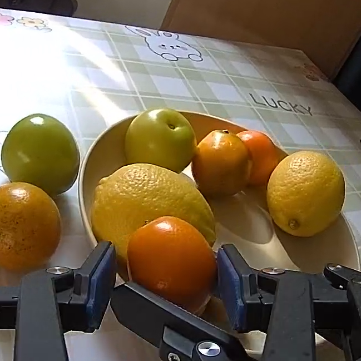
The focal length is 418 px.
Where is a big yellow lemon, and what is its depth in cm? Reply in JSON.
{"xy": [153, 204], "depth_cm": 19.3}
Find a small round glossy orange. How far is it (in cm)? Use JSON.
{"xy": [172, 262], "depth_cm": 13.9}
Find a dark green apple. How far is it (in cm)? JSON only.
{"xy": [40, 152], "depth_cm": 21.6}
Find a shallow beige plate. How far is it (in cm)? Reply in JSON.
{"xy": [345, 252], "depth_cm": 26.3}
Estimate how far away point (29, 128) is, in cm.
21.7
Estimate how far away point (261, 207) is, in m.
0.296
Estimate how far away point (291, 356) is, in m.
0.064
